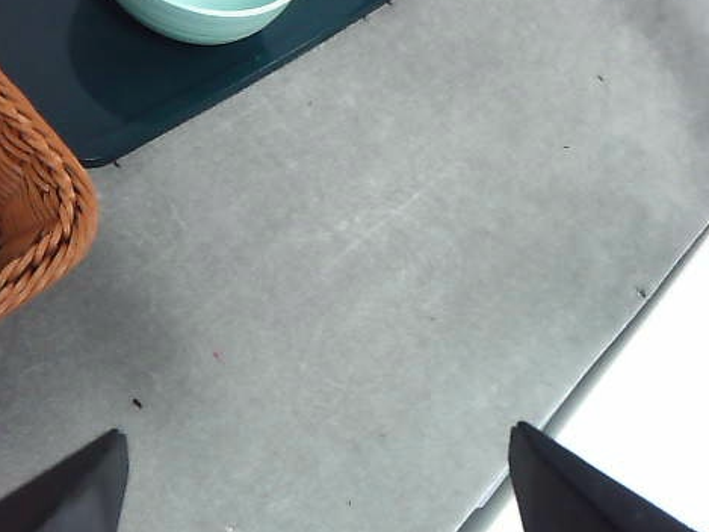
distance camera the grey table at pixel [401, 265]
39.0 cm.
distance camera the spot at pixel [9, 58]
34.0 cm.
distance camera the spot at pixel [141, 257]
33.5 cm.
distance camera the spot at pixel [582, 239]
44.7 cm.
distance camera the spot at pixel [662, 321]
44.8 cm.
